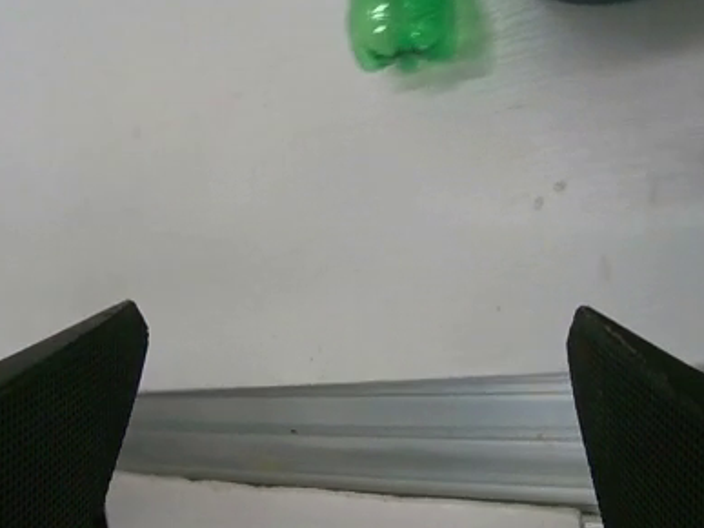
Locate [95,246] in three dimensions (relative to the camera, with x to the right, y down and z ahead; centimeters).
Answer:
(-21.1, -1.5, 59.6)

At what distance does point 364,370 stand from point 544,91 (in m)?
0.21

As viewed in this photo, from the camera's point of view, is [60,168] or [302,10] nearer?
[302,10]

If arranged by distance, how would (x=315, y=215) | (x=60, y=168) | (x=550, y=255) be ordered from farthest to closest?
(x=60, y=168), (x=315, y=215), (x=550, y=255)

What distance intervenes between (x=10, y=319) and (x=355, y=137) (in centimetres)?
40.6

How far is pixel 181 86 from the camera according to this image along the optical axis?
52.5 centimetres

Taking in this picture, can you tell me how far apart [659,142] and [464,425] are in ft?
0.68

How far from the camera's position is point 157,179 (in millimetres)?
551

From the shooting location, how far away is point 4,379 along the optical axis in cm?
10.4

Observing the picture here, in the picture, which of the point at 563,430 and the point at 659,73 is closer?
the point at 659,73

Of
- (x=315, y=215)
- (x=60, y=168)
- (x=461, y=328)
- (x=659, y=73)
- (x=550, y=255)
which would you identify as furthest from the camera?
(x=60, y=168)

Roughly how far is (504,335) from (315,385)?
146 millimetres

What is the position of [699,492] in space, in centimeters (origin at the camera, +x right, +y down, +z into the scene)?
(4.3, 2.8, 8.7)

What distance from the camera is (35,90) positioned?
0.61 meters

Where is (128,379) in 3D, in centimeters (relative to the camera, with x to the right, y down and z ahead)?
(-4.4, 2.3, 14.5)

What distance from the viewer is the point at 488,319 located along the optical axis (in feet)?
1.41

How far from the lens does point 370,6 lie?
14.99 inches

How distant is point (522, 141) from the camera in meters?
0.40

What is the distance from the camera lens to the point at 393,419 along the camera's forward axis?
47.6 cm

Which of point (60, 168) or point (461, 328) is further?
point (60, 168)

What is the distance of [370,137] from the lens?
0.45 meters

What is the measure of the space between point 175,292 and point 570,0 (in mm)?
354

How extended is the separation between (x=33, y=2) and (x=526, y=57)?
428mm
